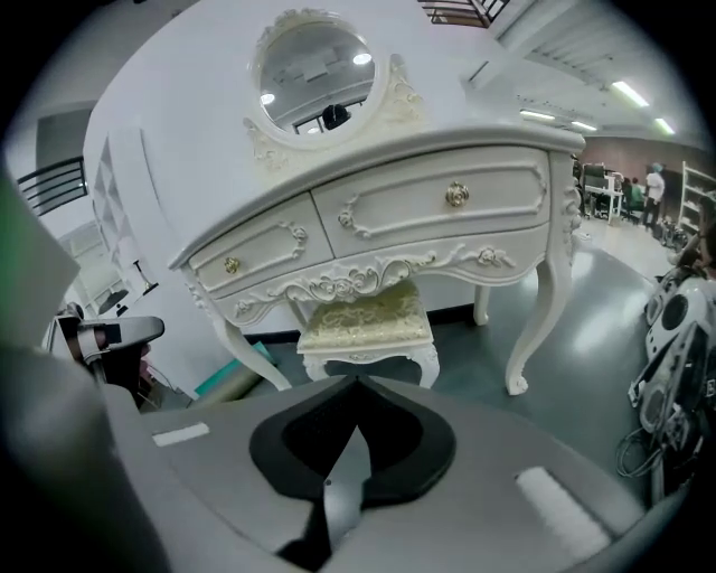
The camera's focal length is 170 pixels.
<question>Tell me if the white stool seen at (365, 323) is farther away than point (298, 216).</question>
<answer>Yes.</answer>
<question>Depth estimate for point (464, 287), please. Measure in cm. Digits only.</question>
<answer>71.1</answer>
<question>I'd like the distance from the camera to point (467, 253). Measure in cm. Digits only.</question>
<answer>23.0</answer>
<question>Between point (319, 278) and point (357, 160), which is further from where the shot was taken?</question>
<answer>point (319, 278)</answer>
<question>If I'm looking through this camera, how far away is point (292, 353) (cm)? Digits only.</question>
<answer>100.0</answer>
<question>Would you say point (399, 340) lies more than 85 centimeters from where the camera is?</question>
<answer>No.</answer>
